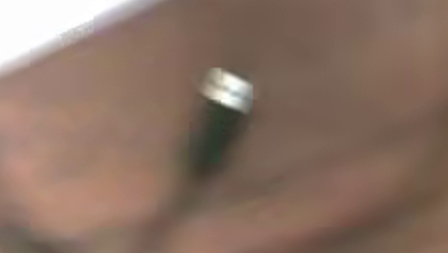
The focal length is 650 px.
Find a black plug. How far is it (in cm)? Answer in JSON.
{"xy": [225, 90], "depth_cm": 23.8}
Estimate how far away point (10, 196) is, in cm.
22.6
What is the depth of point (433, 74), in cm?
24.1
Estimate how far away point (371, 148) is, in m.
0.233
